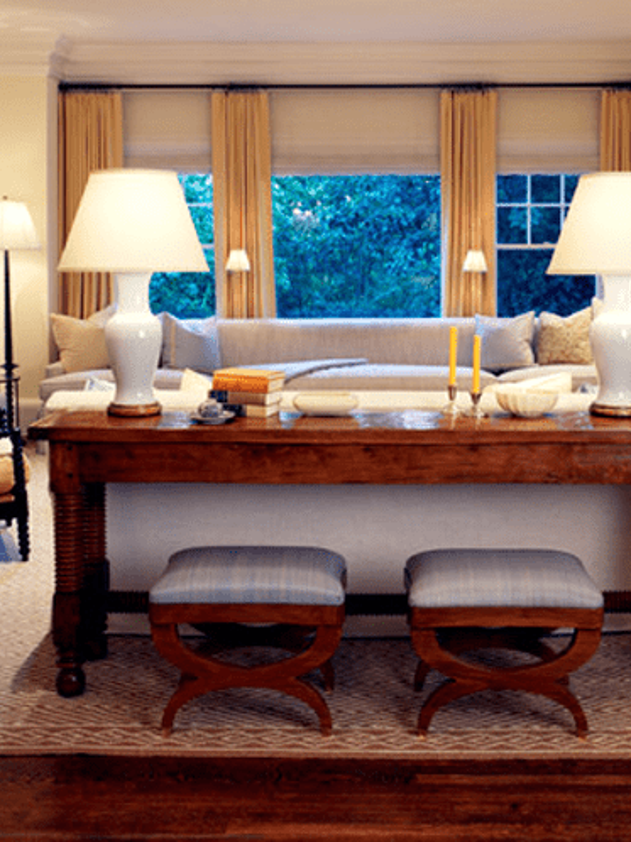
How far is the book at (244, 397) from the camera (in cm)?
303.1
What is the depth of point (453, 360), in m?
3.06
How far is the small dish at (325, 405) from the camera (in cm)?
301.4
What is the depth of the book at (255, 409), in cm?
302.1
